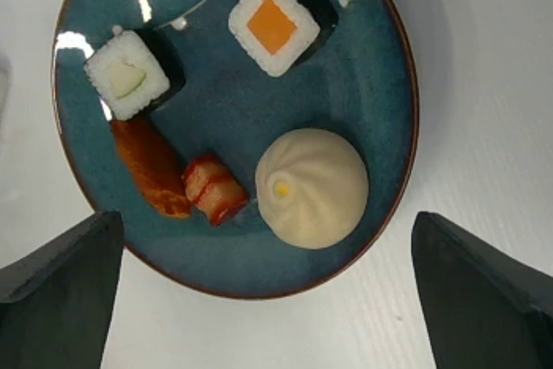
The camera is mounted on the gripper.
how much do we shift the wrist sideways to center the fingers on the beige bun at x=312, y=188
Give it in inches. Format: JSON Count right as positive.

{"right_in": 0.8}

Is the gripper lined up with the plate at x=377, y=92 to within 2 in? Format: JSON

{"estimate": false}

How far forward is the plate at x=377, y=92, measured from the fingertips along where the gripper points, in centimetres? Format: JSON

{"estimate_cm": 12.6}

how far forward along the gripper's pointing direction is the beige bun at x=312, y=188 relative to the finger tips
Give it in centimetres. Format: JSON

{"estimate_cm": 8.7}

